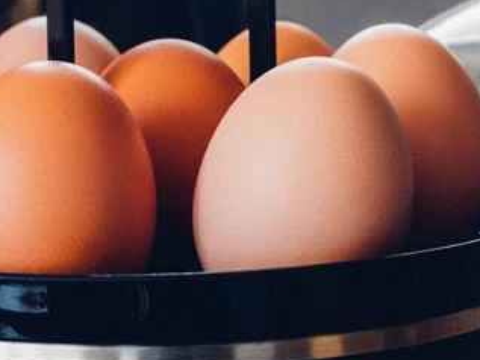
[INFO] the stainless steel band seen at (176, 353) depth: 0.448 metres
[INFO] depth of the egg seen at (433, 127): 0.506 metres
